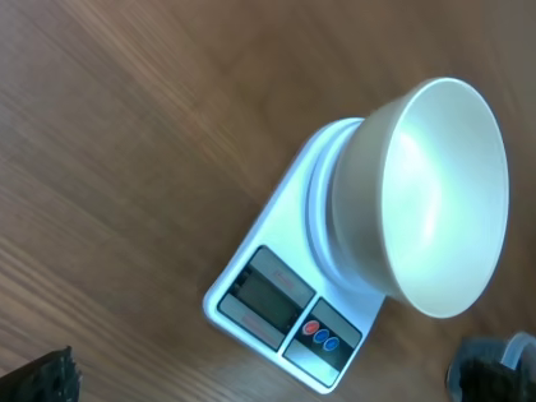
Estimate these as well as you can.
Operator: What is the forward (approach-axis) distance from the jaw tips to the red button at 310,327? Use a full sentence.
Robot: The forward offset of the red button at 310,327 from the gripper's fingertips along the gripper's axis is 0.191 meters.
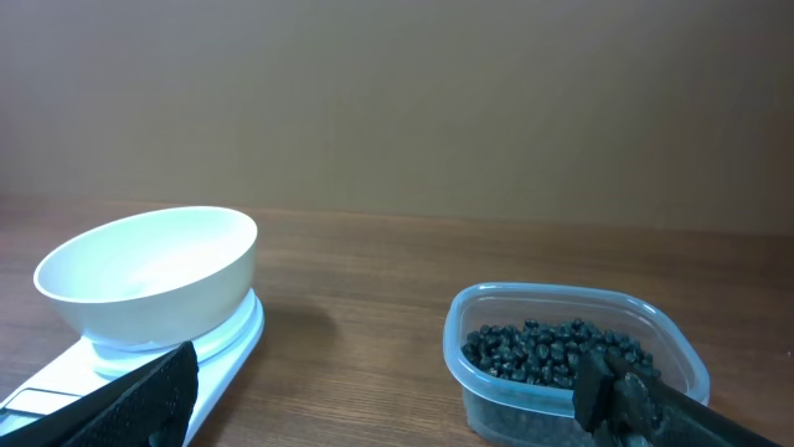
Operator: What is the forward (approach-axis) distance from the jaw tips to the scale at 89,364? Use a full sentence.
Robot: The forward offset of the scale at 89,364 from the gripper's fingertips along the gripper's axis is 0.173 meters.
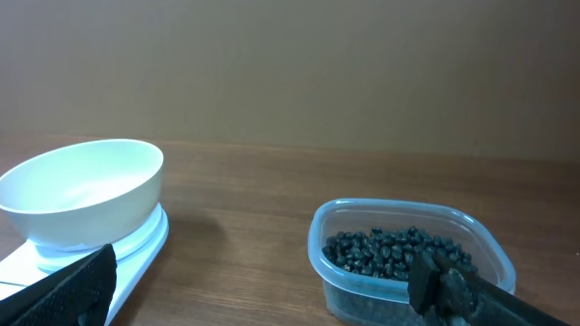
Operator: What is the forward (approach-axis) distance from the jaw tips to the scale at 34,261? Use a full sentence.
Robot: The forward offset of the scale at 34,261 from the gripper's fingertips along the gripper's axis is 0.175 meters.
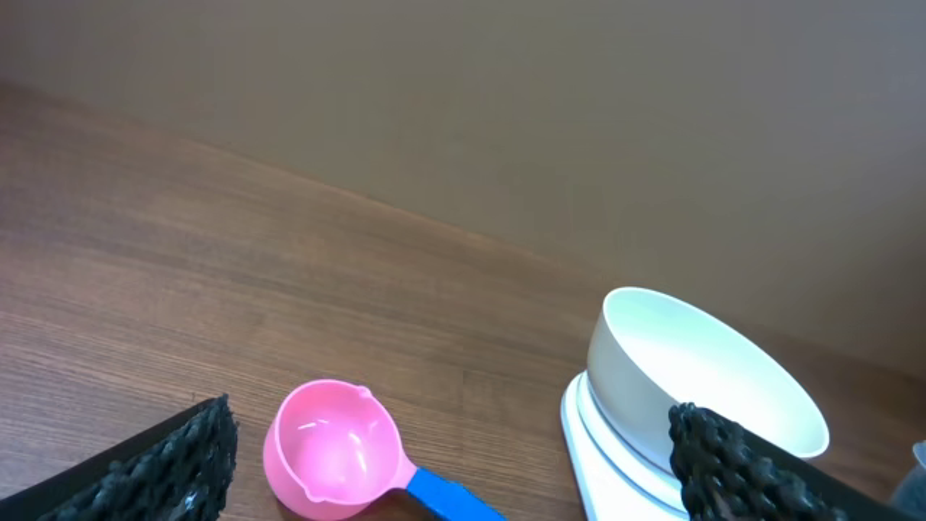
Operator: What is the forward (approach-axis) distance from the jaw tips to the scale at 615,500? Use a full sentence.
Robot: The forward offset of the scale at 615,500 from the gripper's fingertips along the gripper's axis is 0.133 meters.
